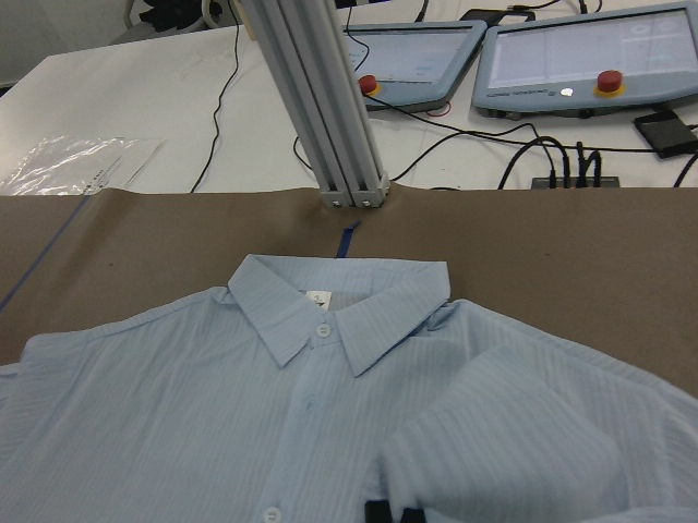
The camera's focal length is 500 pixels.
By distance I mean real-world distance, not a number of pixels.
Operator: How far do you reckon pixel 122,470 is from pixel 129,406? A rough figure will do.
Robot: 6 cm.
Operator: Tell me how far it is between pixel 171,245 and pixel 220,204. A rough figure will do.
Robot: 7 cm.
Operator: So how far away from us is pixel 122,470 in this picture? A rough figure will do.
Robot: 40 cm.
